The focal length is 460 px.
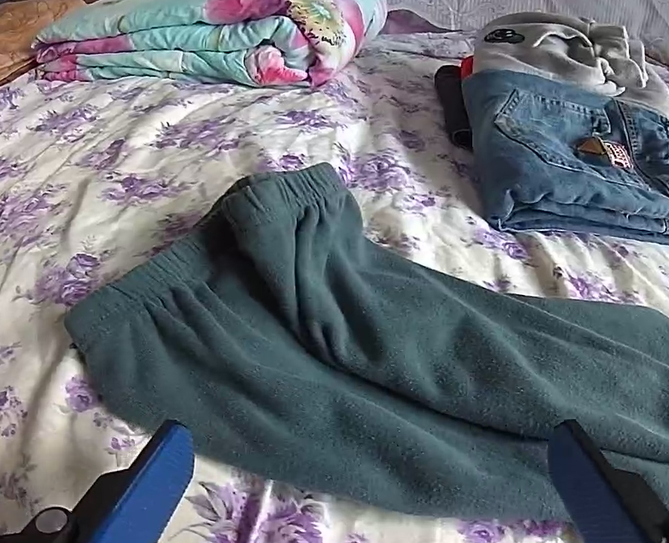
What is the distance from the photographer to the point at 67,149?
1.091ft

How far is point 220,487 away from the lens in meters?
0.134

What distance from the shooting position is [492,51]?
43.9 centimetres

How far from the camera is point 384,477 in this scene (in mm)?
139

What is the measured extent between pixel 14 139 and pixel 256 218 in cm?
32.8

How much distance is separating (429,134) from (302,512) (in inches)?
14.72

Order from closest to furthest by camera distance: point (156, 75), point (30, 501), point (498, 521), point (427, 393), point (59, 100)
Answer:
point (30, 501) < point (498, 521) < point (427, 393) < point (59, 100) < point (156, 75)

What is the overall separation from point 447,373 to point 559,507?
2.74 inches

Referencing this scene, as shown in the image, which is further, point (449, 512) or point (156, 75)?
point (156, 75)

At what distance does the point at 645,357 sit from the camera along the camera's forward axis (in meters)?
0.176

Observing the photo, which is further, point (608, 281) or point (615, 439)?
point (608, 281)

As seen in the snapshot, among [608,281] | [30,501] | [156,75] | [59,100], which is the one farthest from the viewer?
[156,75]

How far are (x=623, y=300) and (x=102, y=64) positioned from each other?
2.005ft

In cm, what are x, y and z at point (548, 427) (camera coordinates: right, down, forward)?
(8.1, 5.9, 15.4)

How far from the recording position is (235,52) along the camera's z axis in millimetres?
472

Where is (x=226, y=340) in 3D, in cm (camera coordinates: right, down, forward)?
(-3.9, 2.4, 16.0)

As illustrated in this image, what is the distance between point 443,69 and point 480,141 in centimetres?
30.2

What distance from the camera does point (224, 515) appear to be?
0.422ft

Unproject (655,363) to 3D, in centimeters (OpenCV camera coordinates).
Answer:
(14.9, 4.1, 17.3)

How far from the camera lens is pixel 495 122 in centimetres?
33.7

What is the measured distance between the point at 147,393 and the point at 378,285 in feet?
0.384

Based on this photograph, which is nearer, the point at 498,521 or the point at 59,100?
the point at 498,521

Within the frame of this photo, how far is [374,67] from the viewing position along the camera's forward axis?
628 mm
